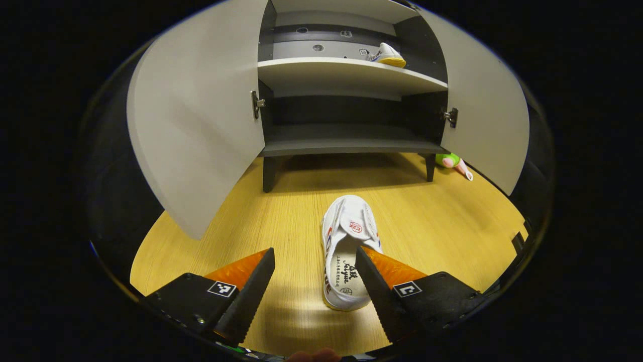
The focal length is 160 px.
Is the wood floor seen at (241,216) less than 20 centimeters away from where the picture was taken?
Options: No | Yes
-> No
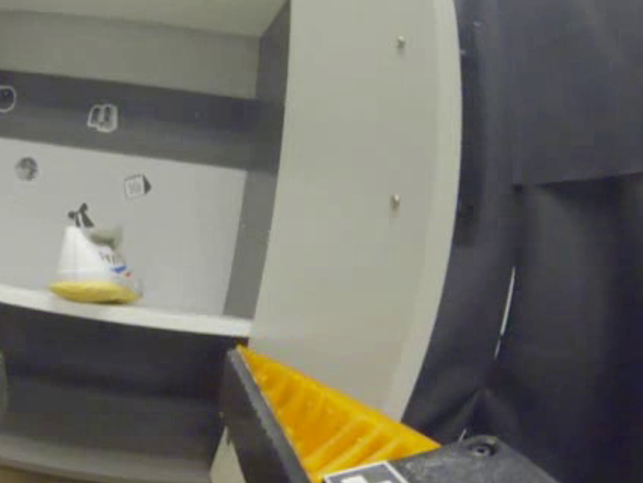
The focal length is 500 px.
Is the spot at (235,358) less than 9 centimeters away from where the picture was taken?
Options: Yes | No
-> No
